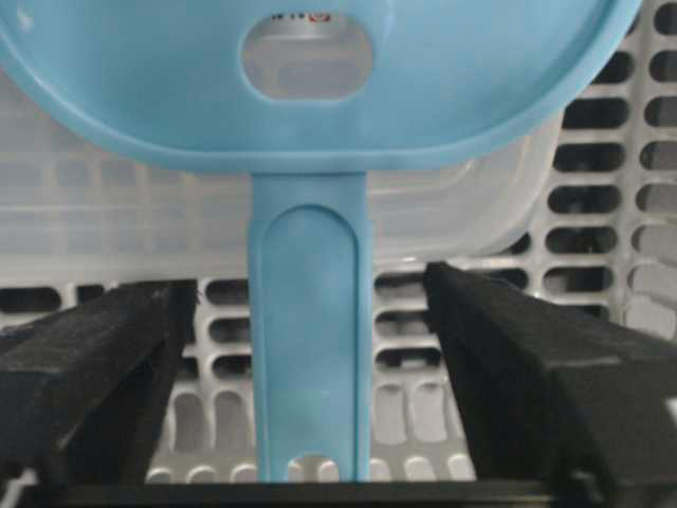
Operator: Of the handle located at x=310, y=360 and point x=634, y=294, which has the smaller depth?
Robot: handle located at x=310, y=360
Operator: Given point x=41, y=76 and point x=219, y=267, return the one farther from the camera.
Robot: point x=219, y=267
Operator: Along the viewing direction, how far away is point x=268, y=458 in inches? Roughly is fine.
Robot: 6
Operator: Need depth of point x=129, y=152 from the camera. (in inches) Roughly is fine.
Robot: 5
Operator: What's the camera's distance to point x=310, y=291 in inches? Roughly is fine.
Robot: 5
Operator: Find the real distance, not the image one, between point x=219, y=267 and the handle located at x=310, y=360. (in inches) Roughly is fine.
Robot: 1
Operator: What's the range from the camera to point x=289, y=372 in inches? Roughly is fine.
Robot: 6
